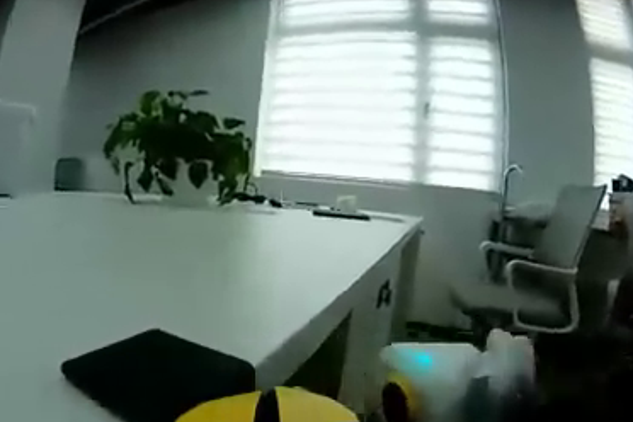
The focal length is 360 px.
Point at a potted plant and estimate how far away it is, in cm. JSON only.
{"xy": [174, 147], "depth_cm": 91.0}
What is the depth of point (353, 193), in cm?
236.2
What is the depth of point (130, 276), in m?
0.233
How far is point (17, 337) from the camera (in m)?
0.115
